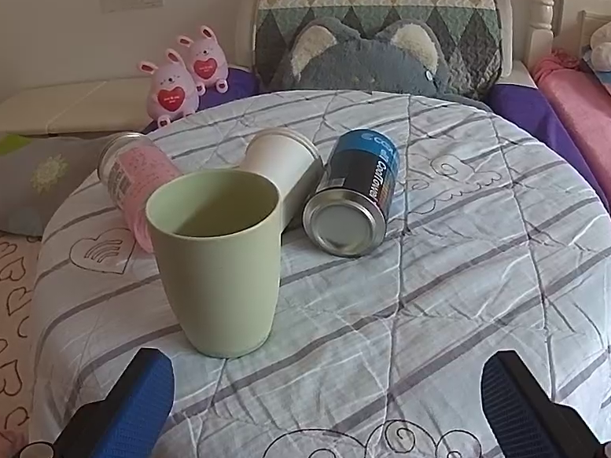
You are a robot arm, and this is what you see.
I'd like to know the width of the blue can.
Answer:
The blue can: about 5.7 centimetres.
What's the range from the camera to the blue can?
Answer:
I'd estimate 35.2 centimetres.
